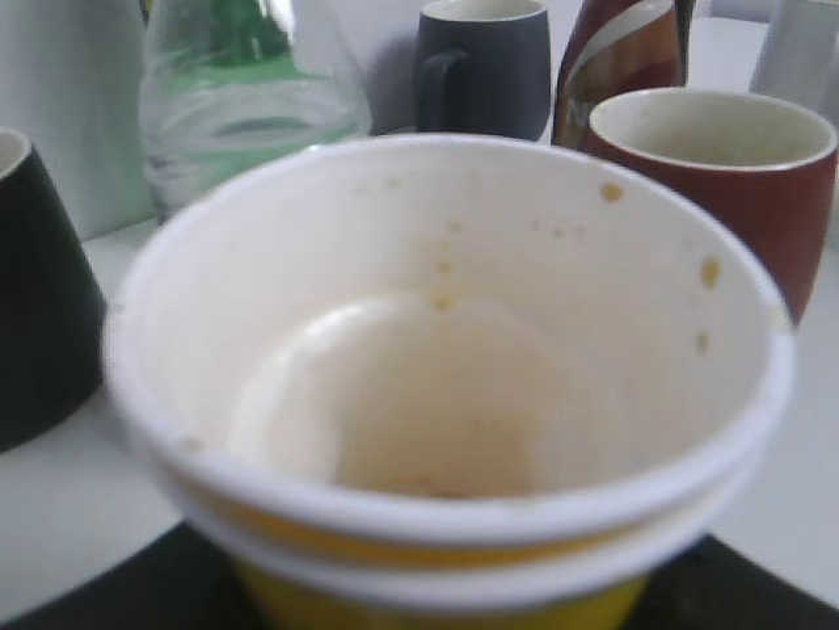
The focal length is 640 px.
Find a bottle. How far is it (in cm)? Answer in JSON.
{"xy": [622, 51], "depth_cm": 28.8}
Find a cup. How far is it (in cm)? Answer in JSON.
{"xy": [481, 66], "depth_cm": 36.8}
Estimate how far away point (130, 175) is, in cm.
35.4
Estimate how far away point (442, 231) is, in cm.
11.2
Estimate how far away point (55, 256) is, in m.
0.223
